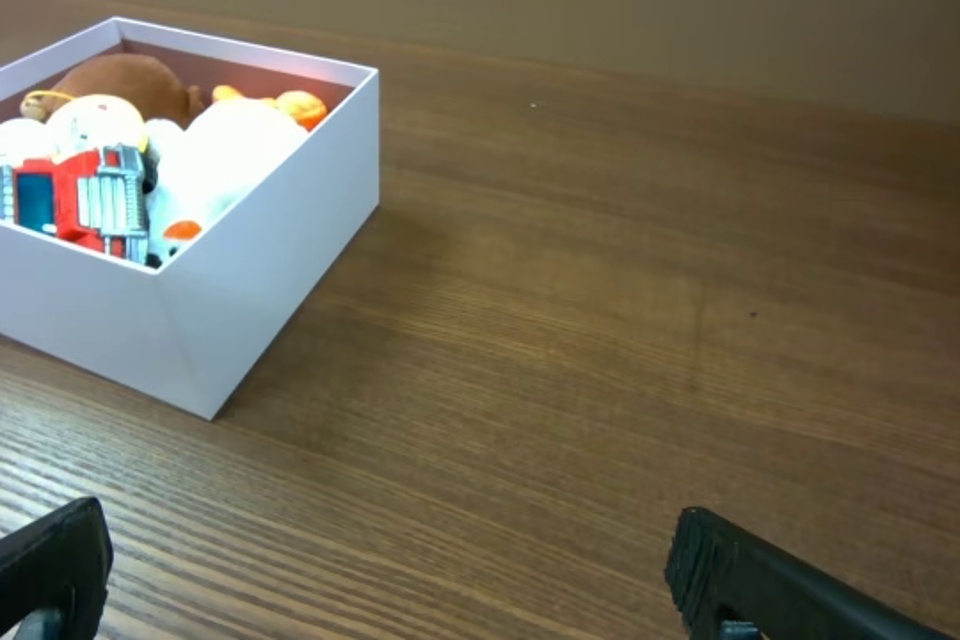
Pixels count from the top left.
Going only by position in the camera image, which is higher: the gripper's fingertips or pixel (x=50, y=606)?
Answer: In the camera image, the gripper's fingertips appear higher than pixel (x=50, y=606).
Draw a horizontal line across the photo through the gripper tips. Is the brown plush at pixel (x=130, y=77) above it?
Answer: Yes.
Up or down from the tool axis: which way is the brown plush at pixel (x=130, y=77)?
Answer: The gripper should go up.
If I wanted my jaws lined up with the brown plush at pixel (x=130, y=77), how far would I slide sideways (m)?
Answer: Around 0.157 m left.
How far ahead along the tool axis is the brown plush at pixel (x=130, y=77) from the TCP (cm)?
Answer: Close to 28.5 cm.
